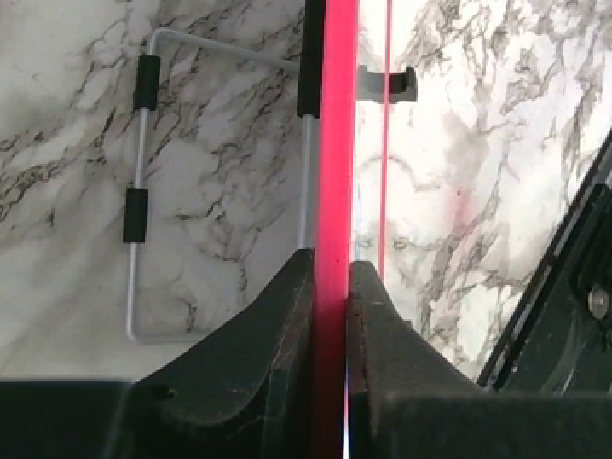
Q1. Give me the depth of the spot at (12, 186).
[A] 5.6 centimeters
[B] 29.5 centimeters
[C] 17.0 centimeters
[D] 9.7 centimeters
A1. B

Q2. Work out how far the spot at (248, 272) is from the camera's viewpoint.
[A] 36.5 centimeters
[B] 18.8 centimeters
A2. A

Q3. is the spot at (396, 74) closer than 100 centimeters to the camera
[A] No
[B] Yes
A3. B

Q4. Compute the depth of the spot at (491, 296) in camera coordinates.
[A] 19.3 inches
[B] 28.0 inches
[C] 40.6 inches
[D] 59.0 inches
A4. A

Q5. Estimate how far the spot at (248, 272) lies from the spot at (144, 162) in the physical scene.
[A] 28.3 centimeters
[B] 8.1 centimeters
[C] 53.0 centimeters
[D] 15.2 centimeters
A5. B

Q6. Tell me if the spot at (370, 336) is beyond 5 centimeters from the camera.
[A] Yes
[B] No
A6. A

